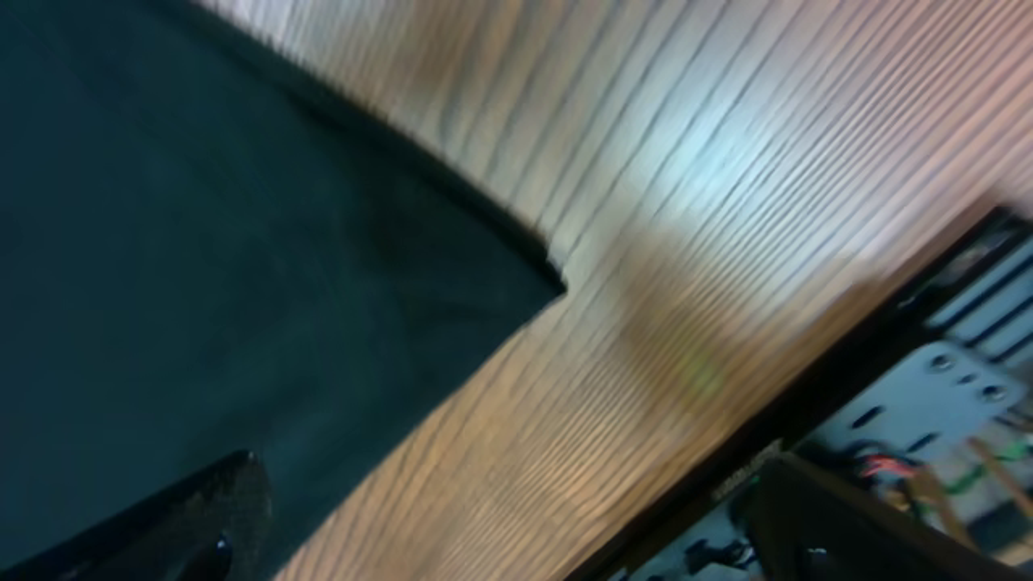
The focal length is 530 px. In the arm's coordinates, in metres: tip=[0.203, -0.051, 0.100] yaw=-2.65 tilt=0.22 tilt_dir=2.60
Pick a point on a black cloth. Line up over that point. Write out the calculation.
Black cloth: pixel (267, 280)
Spot straight below the gripper: (477, 206)
Offset right in the picture: about -0.079 m
Offset up in the picture: about -0.027 m
Picture right, in the arm's axes = (cos(yaw), sin(yaw)) = (cos(-2.65), sin(-2.65)) = (-0.882, -0.472)
Picture up, in the arm's axes = (-sin(yaw), cos(yaw)) = (0.472, -0.882)
Move = offset right * picture right + offset up * picture up = -0.079 * (-0.882, -0.472) + (-0.027) * (0.472, -0.882) = (0.057, 0.061) m
Target = tip + move = (0.203, -0.051) + (0.057, 0.061) = (0.260, 0.010) m
Distance to move = sqrt(0.057^2 + 0.061^2) = 0.083 m
Lined up to begin with (within 0.02 m)? 0.083 >= 0.02, so no
